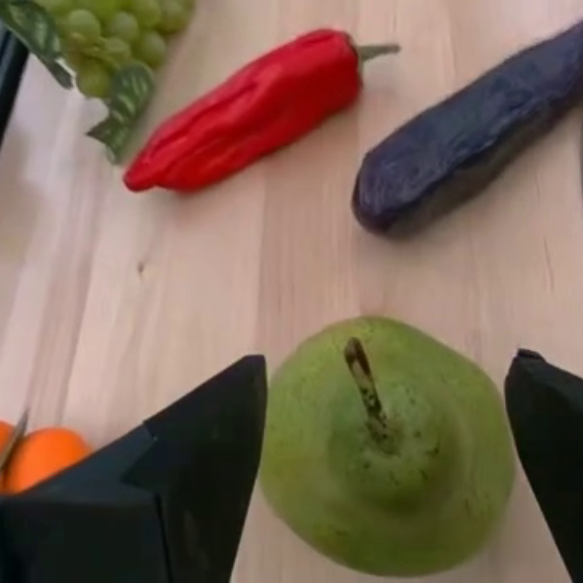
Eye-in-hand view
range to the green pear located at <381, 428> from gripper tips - 1.2 cm
